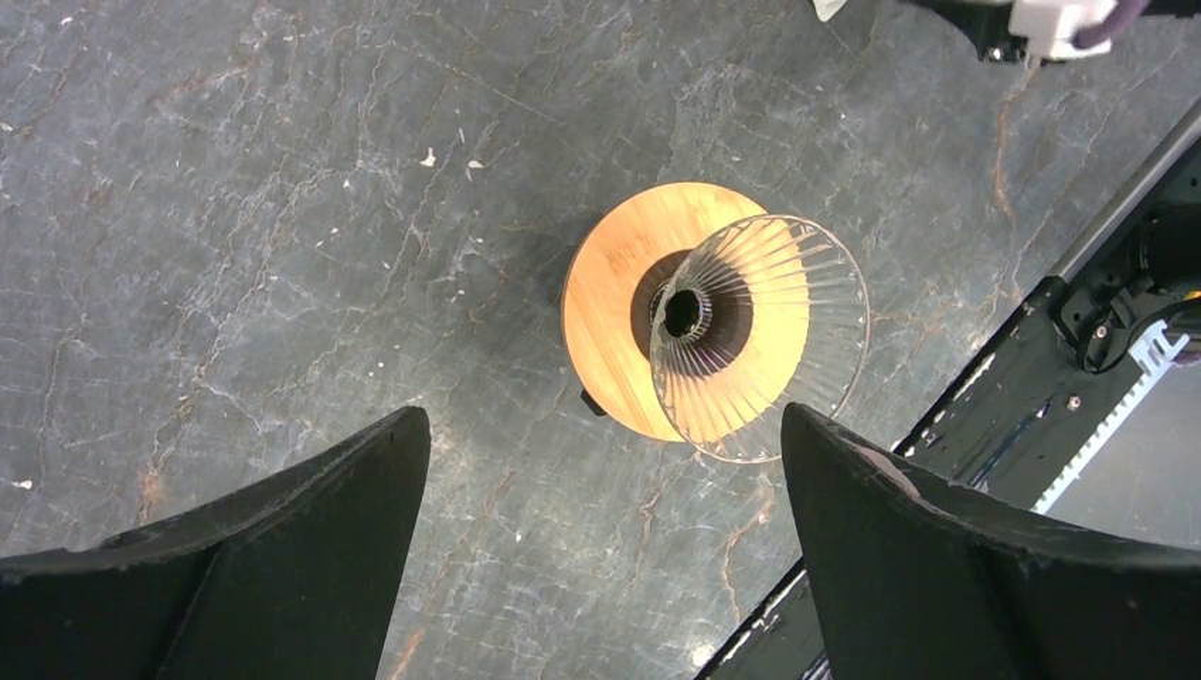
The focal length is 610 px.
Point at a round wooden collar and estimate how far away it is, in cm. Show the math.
Pixel: (643, 237)
Edge pixels: (605, 410), (687, 183)
Size in the image = sqrt((687 - 605)^2 + (410 - 183)^2) = 241 px
Physical size ≈ 10.8 cm
Depth = focal length * physical size / size in the image = 610 * 10.8 / 241 = 27.3 cm
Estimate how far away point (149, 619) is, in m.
0.059
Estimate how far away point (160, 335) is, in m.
0.319
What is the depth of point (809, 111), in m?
0.388
